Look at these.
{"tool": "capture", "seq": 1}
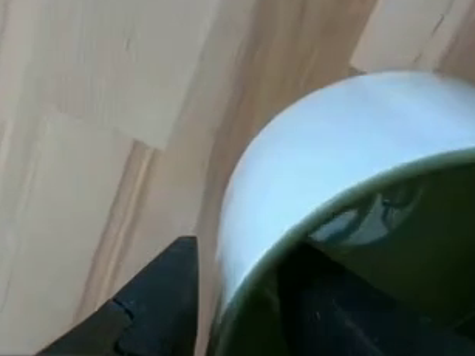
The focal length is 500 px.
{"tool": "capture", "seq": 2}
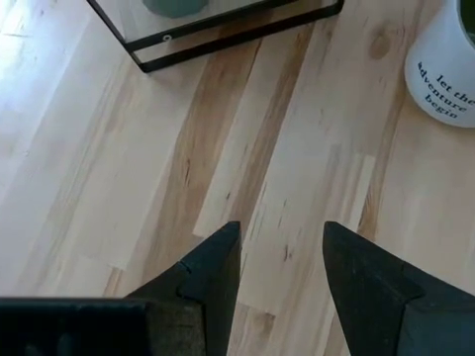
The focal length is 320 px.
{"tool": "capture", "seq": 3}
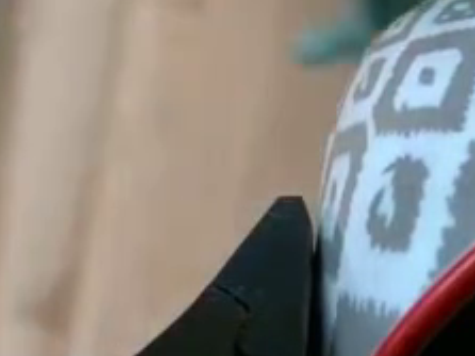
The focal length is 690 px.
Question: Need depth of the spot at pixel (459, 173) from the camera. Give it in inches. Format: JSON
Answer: {"answer_in": 3}

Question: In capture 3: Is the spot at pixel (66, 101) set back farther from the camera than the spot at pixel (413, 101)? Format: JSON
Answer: {"answer": true}

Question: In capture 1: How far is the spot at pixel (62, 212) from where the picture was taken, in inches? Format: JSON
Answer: {"answer_in": 7}

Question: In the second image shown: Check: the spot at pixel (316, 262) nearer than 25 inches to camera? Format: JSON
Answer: {"answer": true}

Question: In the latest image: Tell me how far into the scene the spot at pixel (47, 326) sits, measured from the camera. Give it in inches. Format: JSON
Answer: {"answer_in": 18}

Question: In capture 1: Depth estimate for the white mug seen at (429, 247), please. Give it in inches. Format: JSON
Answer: {"answer_in": 6}

